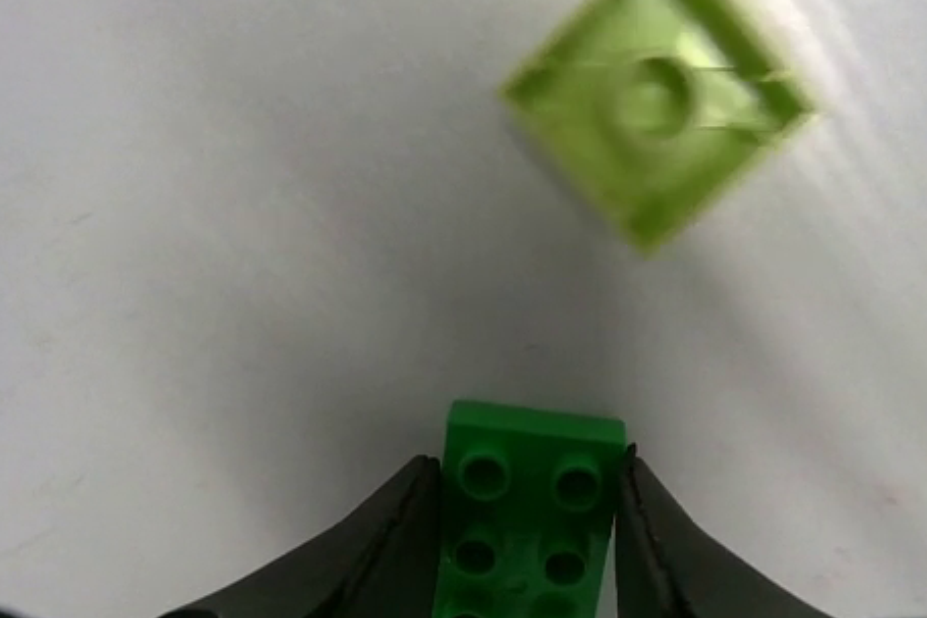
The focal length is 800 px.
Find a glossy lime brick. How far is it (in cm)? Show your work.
Pixel: (655, 94)
Opposite edges: (564, 173), (744, 13)
Apparent size = √((744 - 564)² + (173 - 13)²) = 241 px
Actual size ≈ 3.2 cm
Distance = focal length × actual size / apparent size = 800 × 3.2 / 241 = 10.6 cm
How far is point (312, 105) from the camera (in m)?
0.13
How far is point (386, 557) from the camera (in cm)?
9.8
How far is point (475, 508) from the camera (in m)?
0.14
